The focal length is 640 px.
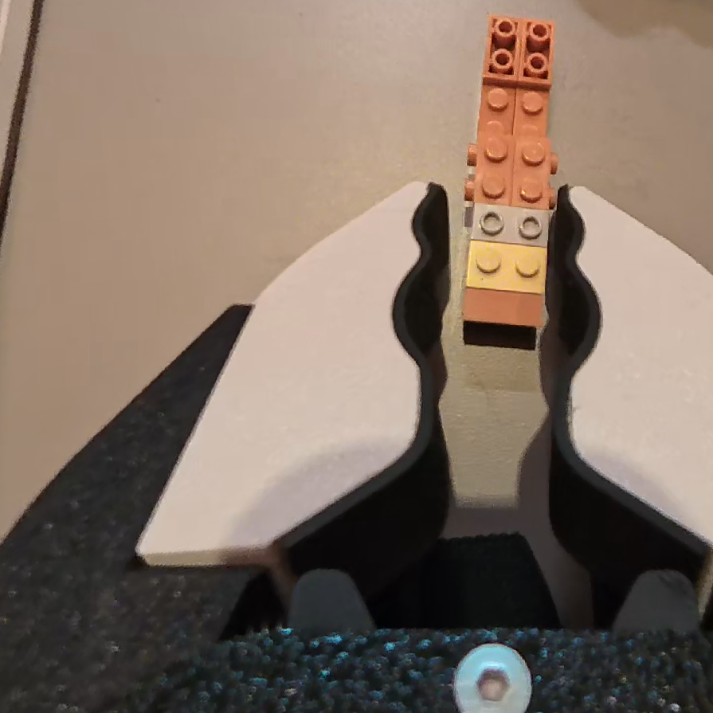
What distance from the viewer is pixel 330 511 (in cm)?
7.1

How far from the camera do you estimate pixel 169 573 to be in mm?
70

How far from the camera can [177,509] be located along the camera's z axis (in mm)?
75

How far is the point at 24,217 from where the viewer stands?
15.6 centimetres

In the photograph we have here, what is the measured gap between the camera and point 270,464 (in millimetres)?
77

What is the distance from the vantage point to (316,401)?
0.08 m

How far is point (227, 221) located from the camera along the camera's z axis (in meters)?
0.15

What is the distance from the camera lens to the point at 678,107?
0.14 meters
